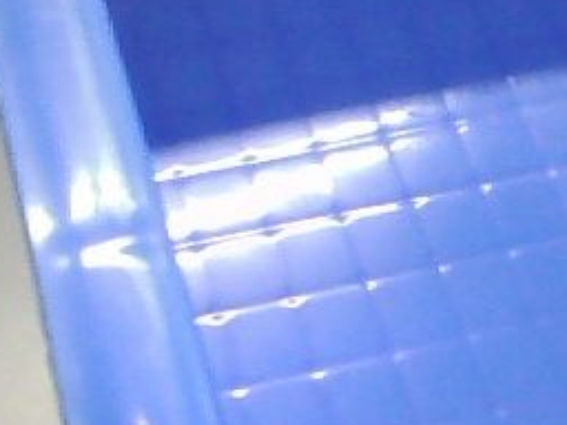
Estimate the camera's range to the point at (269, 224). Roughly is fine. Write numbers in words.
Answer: thirty centimetres
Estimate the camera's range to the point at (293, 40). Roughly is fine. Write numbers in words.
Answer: thirty-three centimetres
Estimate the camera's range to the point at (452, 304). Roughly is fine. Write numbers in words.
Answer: twenty-eight centimetres
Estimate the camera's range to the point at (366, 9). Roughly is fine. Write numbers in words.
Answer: thirty-four centimetres
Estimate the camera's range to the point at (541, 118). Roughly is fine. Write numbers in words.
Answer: thirty-one centimetres
